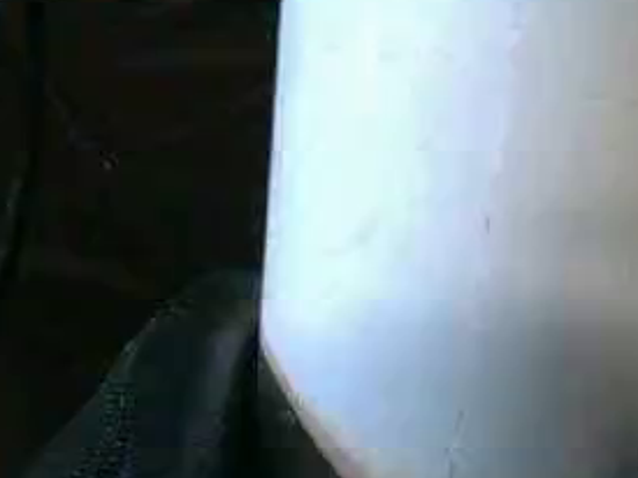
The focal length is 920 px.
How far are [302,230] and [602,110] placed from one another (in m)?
0.027

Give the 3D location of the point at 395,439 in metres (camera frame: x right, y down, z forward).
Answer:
(0.006, 0.017, 0.075)

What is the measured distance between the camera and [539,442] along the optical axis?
0.241 feet

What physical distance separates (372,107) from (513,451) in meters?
0.030

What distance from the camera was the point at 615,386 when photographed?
0.074 meters

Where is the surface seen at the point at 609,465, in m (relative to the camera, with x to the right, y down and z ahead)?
(0.025, 0.019, 0.076)

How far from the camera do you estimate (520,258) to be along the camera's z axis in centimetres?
6.9

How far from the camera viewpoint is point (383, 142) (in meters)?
0.071

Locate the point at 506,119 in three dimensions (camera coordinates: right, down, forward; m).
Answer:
(0.014, -0.009, 0.067)

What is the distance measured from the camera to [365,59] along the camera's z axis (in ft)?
0.235

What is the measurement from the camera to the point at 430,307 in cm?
7.1

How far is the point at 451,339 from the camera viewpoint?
71mm

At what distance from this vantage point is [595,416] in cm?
7.4

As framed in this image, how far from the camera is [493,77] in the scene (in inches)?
2.60
